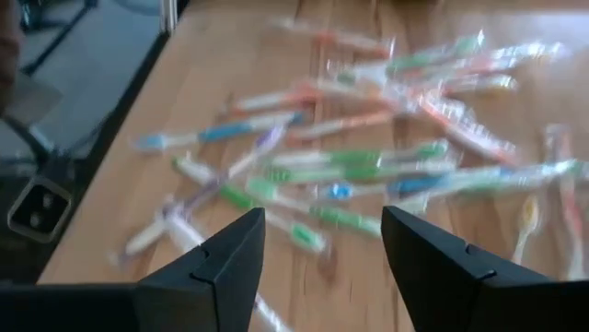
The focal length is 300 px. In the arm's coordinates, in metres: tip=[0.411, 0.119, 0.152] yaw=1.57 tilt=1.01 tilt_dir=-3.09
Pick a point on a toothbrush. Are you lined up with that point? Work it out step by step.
Toothbrush: at (152, 143)
Spot straight below the gripper: (333, 307)
Error right in the picture ≈ -0.188 m
Error up in the picture ≈ 0.166 m
Picture right, in the arm's axes = (cos(yaw), sin(yaw)) = (cos(1.57), sin(1.57)) = (0.001, 1.000)
Picture up, in the arm's axes = (-sin(yaw), cos(yaw)) = (-1.000, 0.001)
Move = error right × picture right + error up × picture up = -0.188 × (0.001, 1.000) + 0.166 × (-1.000, 0.001) = (-0.166, -0.188) m
Target = tip + move = (0.411, 0.119) + (-0.166, -0.188) = (0.245, -0.069) m
Length of the move = √((-0.166)² + (-0.188)²) = 0.251 m
Lined up (within 0.02 m)? 0.251 ≥ 0.02, so no
